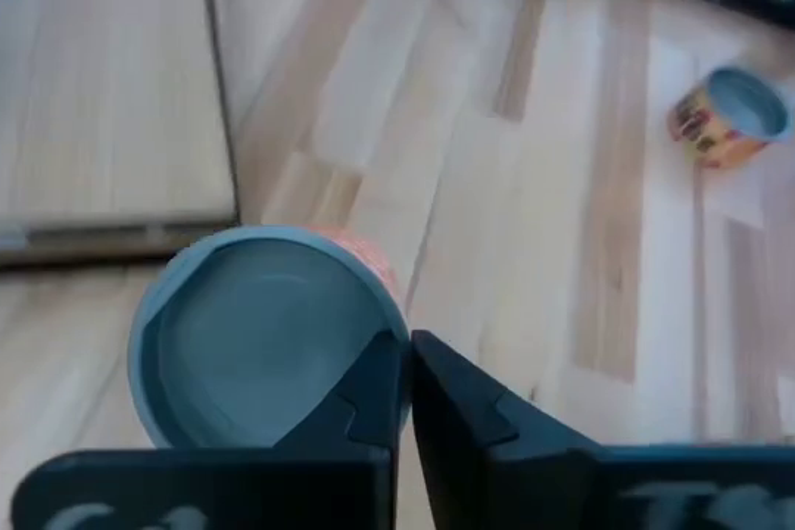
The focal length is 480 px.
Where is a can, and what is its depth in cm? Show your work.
Position in the image: (729, 118)
Opposite edges: (695, 157), (769, 83)
Size in the image = √((769 − 695)² + (157 − 83)²) = 105 px
True size ≈ 7.0 cm
Depth = focal length × true size / size in the image = 480 × 7.0 / 105 = 32.0 cm
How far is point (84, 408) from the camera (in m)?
0.212
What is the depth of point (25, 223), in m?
0.195
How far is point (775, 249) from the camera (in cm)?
31.1
